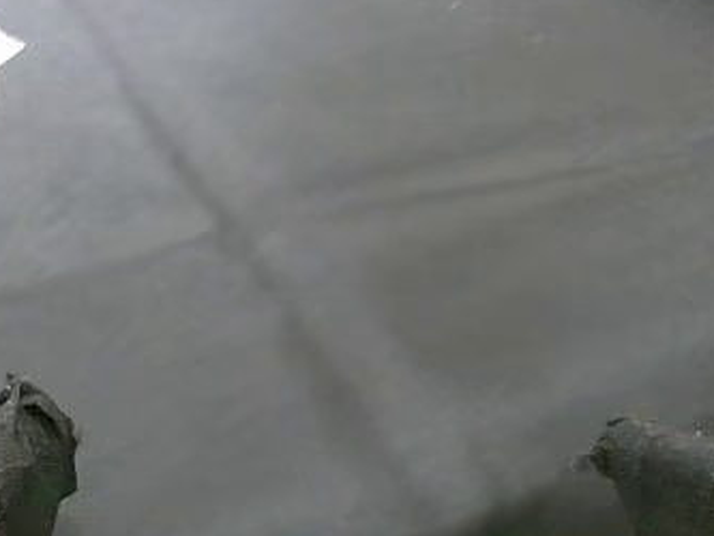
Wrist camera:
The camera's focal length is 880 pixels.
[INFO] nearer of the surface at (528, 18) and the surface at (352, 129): the surface at (352, 129)
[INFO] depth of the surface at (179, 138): 0.21m
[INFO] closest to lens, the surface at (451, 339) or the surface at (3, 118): the surface at (451, 339)
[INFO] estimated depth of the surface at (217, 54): 0.24m
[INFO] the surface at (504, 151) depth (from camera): 0.22m
